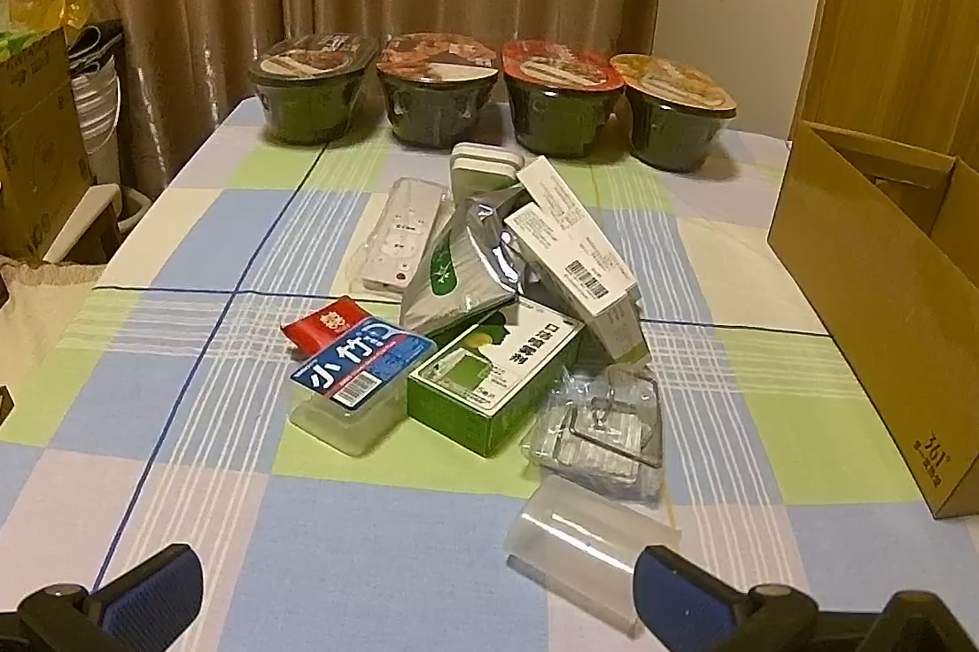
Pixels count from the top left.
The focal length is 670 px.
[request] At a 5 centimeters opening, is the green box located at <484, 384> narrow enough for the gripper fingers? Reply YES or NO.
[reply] NO
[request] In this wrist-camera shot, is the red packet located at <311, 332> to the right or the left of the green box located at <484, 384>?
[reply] left
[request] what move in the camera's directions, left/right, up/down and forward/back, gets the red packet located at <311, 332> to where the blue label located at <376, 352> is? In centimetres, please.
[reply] right: 4.3 centimeters, down: 1.4 centimeters, back: 3.2 centimeters
